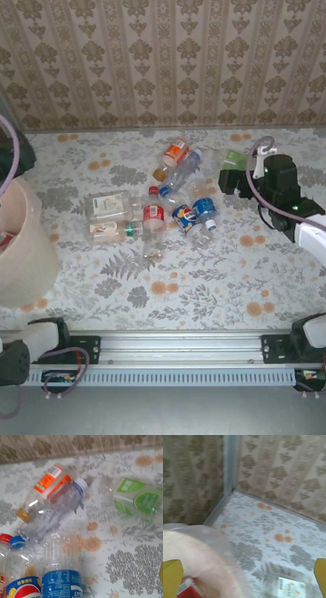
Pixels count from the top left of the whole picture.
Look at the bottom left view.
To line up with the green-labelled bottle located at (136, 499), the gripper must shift right.
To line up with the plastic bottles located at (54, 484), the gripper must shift left.
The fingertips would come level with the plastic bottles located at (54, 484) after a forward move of 28.6 cm.
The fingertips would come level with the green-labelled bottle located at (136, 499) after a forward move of 18.8 cm.
